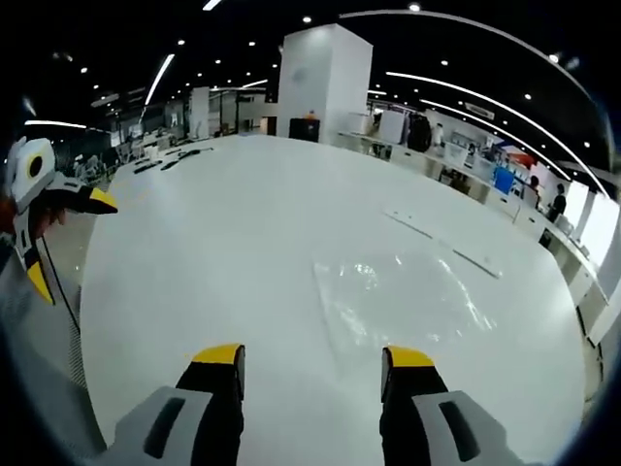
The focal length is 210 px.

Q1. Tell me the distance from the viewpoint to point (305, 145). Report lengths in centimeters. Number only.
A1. 107.8

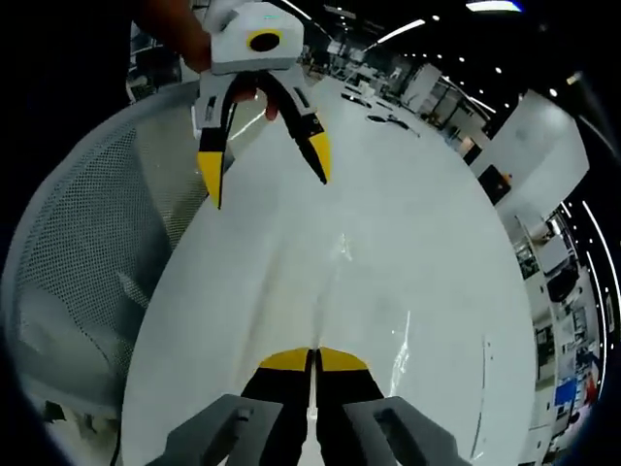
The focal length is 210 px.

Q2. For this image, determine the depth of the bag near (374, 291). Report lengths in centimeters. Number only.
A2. 27.0

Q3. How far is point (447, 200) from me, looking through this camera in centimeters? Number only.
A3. 53.1

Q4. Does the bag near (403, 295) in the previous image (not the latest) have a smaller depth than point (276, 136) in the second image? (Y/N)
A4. Y.

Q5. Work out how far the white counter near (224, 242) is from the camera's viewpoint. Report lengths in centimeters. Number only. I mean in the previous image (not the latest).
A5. 29.4

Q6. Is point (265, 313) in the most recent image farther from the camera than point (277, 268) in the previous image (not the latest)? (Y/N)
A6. N.

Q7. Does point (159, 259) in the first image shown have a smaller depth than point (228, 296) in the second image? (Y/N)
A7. N.

